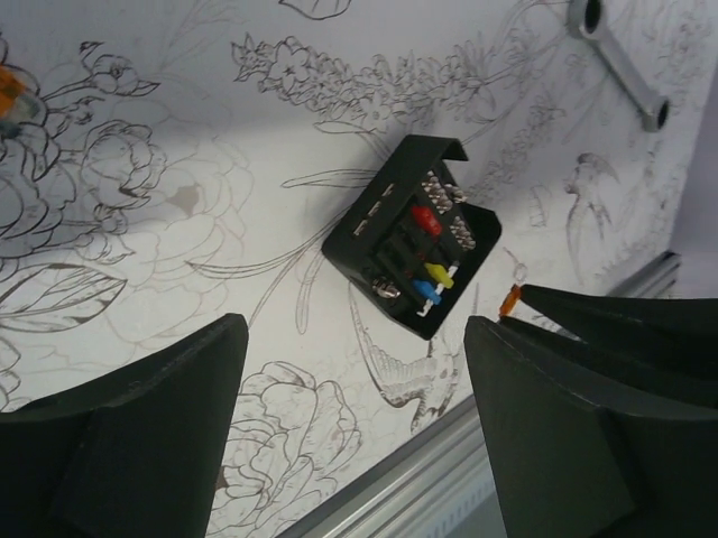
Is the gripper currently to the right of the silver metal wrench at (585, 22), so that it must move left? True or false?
False
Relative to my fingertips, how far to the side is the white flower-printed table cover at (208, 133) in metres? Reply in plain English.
I'd say 0.056 metres to the left.
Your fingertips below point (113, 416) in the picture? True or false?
False.
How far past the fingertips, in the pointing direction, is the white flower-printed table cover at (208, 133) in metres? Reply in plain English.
Still 0.075 metres.
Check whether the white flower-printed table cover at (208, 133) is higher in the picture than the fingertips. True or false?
True.
